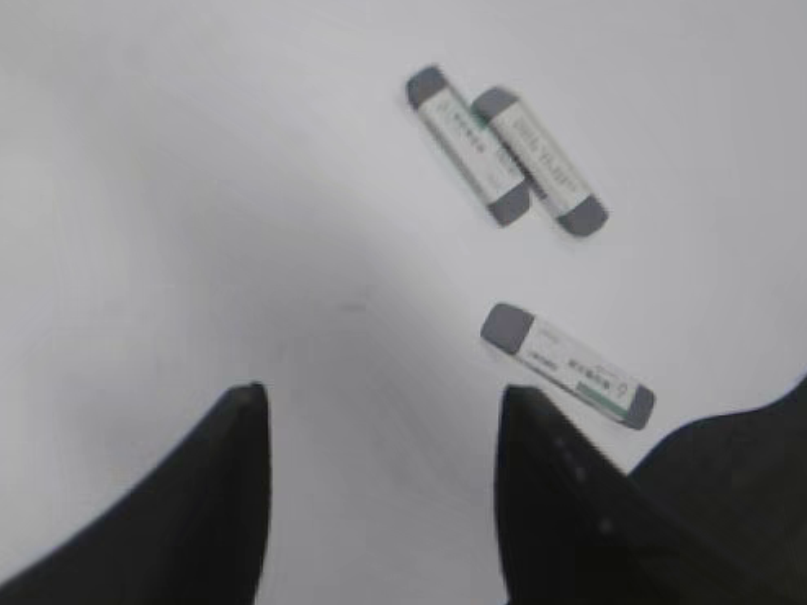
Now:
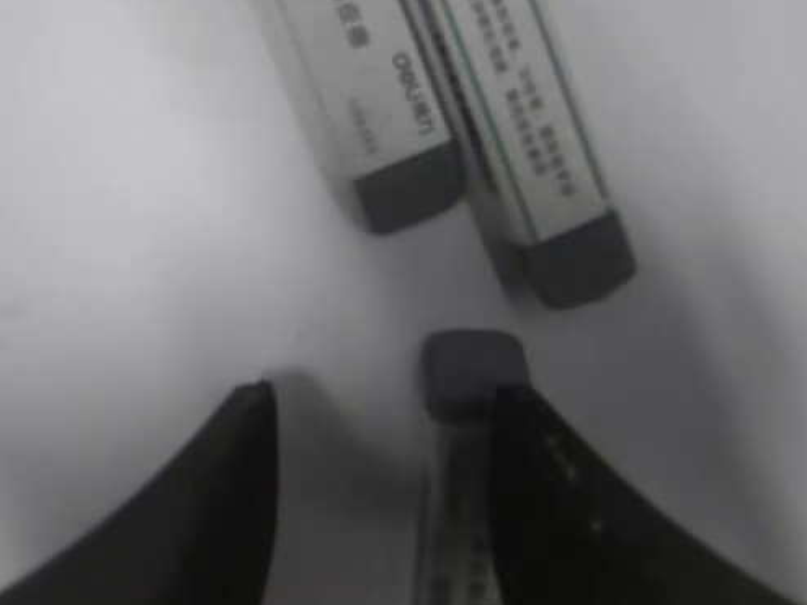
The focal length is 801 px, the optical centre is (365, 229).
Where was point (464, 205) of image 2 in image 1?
[533, 206]
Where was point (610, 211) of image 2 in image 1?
[591, 194]
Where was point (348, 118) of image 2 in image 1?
[485, 179]
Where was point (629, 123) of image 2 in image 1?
[583, 163]
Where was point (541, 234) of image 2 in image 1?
[568, 209]
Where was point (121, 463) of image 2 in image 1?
[425, 353]
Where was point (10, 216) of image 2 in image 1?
[357, 254]
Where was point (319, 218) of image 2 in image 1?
[477, 227]
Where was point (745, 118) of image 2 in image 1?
[625, 152]
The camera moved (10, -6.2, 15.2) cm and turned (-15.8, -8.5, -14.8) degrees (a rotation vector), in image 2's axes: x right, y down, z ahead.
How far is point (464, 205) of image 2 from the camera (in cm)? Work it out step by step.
In image 1: (533, 206)
Lens distortion: small
With the camera's turn undone = (533, 206) rotated by (15.8, 8.5, 14.8) degrees = (701, 38)
Disparity in x = 701 - 464 = 237 px
Pixels from centre = 701 - 365 = 336 px
Depth = (focal length * move right - pixels from centre * move ahead) / disparity = (801 * 10 - 336 * 15.2) / 237 = (8010 - 5107.2) / 237 = 2902.8 / 237 = 12.2 cm
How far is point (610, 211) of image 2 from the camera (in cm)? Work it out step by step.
In image 1: (591, 194)
Lens distortion: small
With the camera's turn undone = (591, 194) rotated by (15.8, 8.5, 14.8) degrees = (770, 41)
Disparity in y = 41 - 211 = -170 px
Pixels from centre = 41 - 229 = -188 px
Depth = (focal length * move down - pixels from centre * move ahead) / disparity = (801 * (-6.2) - (-188) * 15.2) / (-170) = (-4966.2 - (-2857.6)) / (-170) = -2108.6 / (-170) = 12.4 cm
